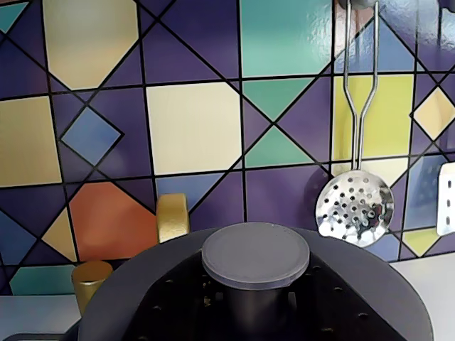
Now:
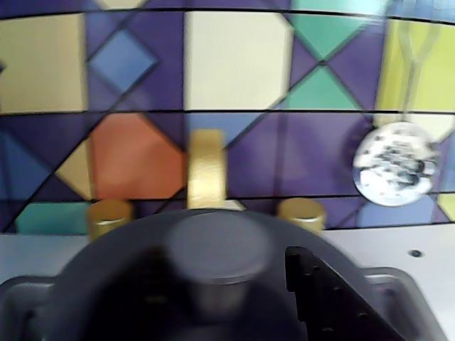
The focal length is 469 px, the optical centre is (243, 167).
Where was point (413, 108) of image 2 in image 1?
[366, 155]
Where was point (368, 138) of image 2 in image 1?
[327, 187]
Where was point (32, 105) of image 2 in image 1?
[15, 180]
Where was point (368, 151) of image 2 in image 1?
[328, 199]
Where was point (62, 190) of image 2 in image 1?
[49, 254]
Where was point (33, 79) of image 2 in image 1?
[14, 157]
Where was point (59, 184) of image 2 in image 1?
[46, 248]
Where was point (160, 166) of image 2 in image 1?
[136, 227]
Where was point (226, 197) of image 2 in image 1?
hidden
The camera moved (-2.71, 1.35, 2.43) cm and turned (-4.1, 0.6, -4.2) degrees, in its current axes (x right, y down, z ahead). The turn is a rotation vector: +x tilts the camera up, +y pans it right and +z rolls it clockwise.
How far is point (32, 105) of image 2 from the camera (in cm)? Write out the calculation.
Match in image 1: (15, 180)
Lens distortion: too large to triangulate
Estimated depth: about 28.2 cm
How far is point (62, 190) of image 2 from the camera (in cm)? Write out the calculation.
Match in image 1: (49, 254)
Lens distortion: too large to triangulate
Estimated depth: about 30.8 cm
